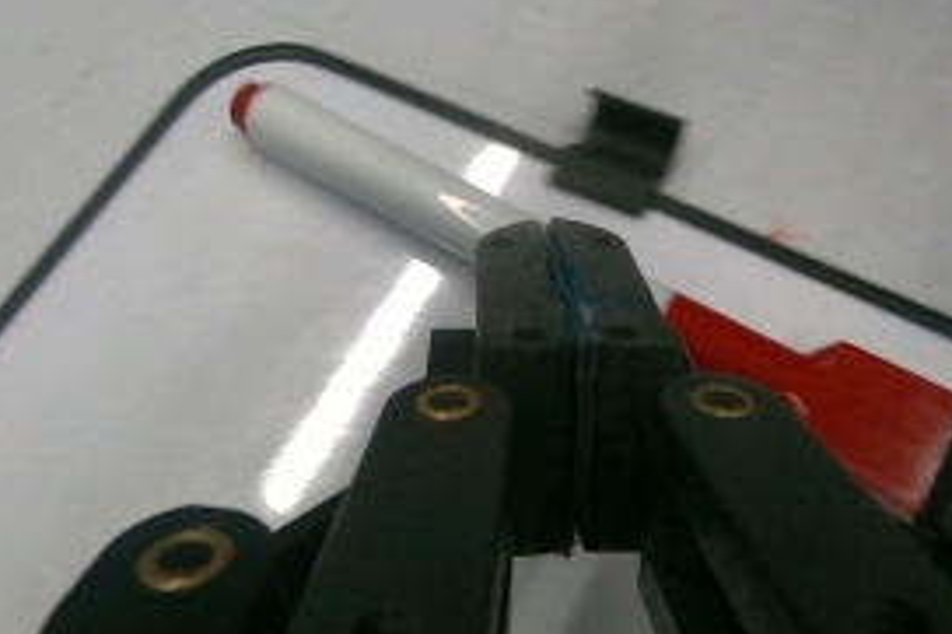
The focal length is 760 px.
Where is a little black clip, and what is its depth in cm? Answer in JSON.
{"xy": [621, 148], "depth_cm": 12.3}
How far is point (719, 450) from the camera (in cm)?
6.1
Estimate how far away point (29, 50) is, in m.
0.14
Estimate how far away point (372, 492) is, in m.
0.06
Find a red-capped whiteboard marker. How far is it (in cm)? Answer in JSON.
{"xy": [365, 180], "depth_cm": 12.0}
